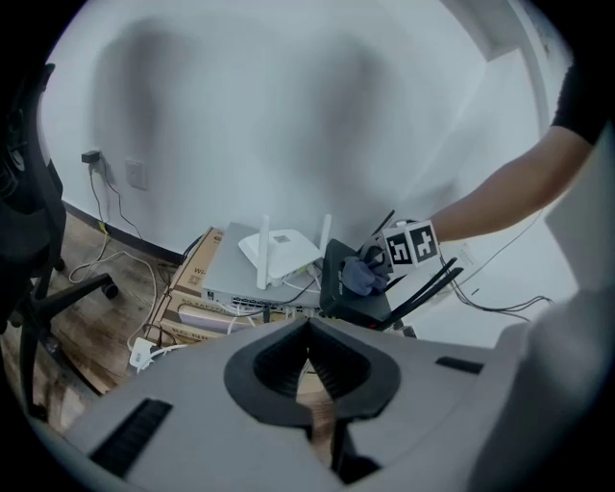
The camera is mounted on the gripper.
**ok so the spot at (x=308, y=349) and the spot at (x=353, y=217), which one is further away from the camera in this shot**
The spot at (x=353, y=217)

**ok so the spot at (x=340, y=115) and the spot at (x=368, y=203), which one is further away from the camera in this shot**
The spot at (x=368, y=203)

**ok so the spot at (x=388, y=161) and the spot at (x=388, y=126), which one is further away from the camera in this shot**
The spot at (x=388, y=161)

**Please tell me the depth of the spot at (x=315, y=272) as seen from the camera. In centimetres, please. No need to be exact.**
About 34 cm

